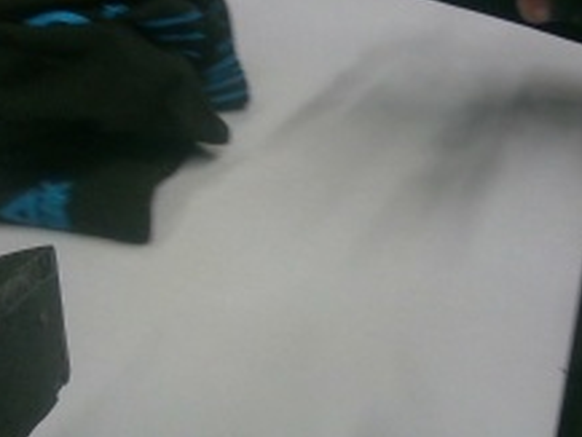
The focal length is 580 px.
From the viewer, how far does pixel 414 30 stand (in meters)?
0.509

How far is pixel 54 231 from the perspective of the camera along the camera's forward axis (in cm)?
26.7

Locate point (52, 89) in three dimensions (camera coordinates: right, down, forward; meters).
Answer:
(-0.102, -0.055, 0.253)

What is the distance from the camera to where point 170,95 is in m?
0.288

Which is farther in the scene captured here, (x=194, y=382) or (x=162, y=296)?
(x=162, y=296)

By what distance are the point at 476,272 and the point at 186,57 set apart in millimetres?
192

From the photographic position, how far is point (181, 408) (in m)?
0.206

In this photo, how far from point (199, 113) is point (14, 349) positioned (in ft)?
0.784

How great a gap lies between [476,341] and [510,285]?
0.045m

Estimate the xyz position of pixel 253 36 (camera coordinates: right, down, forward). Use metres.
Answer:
(-0.029, -0.141, 0.460)

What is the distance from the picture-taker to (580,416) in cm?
23.7

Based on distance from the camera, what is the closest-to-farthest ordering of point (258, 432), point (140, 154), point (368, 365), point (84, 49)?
point (258, 432) → point (368, 365) → point (84, 49) → point (140, 154)

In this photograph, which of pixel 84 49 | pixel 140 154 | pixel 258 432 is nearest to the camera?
pixel 258 432

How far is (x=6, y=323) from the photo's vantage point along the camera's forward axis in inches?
2.92

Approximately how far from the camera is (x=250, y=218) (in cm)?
29.2

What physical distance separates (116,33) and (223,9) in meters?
0.106

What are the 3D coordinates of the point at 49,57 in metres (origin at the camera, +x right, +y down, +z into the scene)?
(-0.104, -0.069, 0.255)

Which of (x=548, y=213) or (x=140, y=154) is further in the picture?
(x=548, y=213)

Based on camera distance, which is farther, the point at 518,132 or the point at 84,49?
the point at 518,132

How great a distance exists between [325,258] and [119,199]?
0.099 metres

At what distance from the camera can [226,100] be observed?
360 millimetres

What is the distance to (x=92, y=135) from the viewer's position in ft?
0.871

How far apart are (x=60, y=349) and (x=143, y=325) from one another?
0.486 feet
